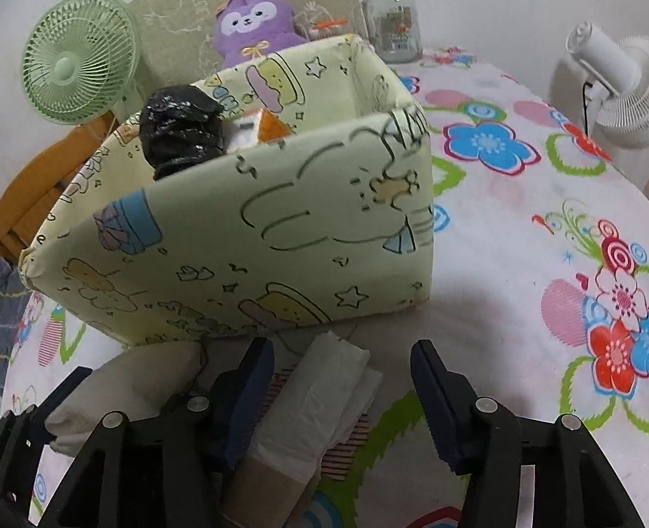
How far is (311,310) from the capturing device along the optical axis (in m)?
0.130

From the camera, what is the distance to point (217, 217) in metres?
0.084

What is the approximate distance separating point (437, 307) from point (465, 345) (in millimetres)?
24

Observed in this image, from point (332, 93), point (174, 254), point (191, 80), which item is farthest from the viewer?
point (191, 80)

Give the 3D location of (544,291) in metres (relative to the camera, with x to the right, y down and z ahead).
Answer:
(0.111, 0.014, 0.124)

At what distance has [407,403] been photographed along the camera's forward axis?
4.51 inches

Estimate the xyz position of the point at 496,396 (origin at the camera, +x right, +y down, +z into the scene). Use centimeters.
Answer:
(7.2, 5.6, 10.4)

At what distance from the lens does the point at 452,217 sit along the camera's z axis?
16.8cm

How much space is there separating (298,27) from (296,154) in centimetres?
46.5

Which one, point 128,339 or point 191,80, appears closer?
point 128,339

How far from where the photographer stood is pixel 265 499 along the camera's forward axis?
9.0cm

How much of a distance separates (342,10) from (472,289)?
21.24 inches

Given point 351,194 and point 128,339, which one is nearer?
point 351,194

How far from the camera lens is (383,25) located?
32.7cm

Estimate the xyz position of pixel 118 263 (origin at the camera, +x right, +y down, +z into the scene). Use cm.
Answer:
(-7.7, -0.1, 9.4)

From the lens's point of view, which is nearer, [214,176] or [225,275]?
[214,176]

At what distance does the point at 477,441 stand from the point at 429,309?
8.1 centimetres

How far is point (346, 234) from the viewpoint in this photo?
0.308 ft

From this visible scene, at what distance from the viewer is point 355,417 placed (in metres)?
0.115

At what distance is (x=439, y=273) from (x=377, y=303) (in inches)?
1.70

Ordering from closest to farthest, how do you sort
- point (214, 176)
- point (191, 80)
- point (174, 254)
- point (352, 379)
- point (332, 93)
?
1. point (214, 176)
2. point (174, 254)
3. point (352, 379)
4. point (332, 93)
5. point (191, 80)

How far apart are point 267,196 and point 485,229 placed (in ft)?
0.436

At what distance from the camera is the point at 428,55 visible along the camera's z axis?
1.242ft
